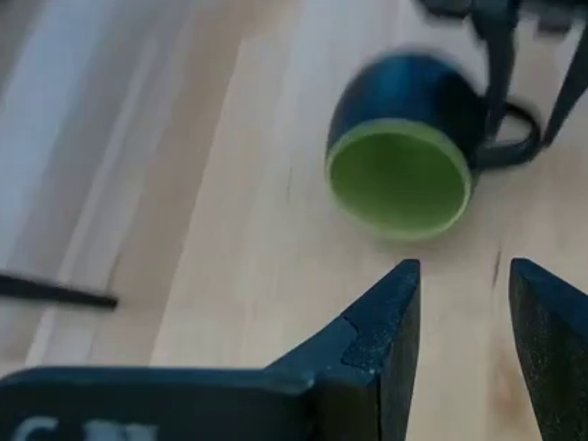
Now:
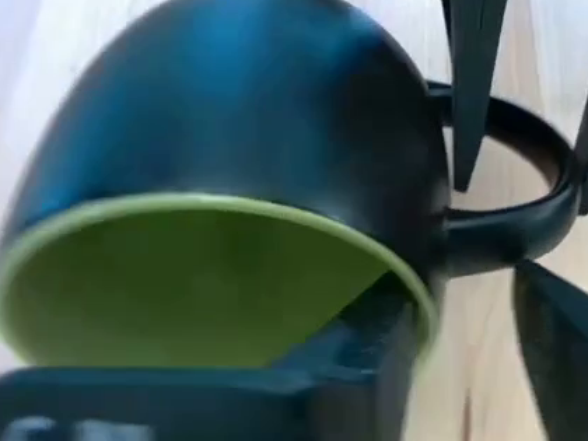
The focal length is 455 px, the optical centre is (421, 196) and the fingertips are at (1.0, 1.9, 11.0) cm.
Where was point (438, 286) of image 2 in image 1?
[476, 178]
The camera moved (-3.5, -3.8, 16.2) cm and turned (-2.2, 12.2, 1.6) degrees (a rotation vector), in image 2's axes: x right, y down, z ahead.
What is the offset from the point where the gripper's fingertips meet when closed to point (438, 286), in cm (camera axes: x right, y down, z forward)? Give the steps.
Match in image 1: (476, 178)
Lens distortion: small
Without the rotation = (476, 178) rotated by (2.2, -12.2, -1.6) degrees = (378, 160)
Shift in y = 160 − 286 = -126 px
Pixels from centre = 160 − 196 = -36 px
Depth = (focal length × move down − pixels from centre × move ahead) / shift = (455 × (-3.8) − (-36) × 16.2) / (-126) = (-1729 − (-583.2)) / (-126) = -1145.8 / (-126) = 9.1 cm
Right of the camera = (x − centre x) × depth / focal length = (438 − 421) × 9.1 / 455 = 0.3 cm
Down from the camera = (y − centre y) × depth / focal length = (286 − 196) × 9.1 / 455 = 1.8 cm
Offset = (right, down, depth) − fingertips = (0.3, 1.8, 9.1) − (1.0, 1.9, 11.0) = (-0.7, -0.1, -1.9) cm
Would closing now pinch that exact spot? yes
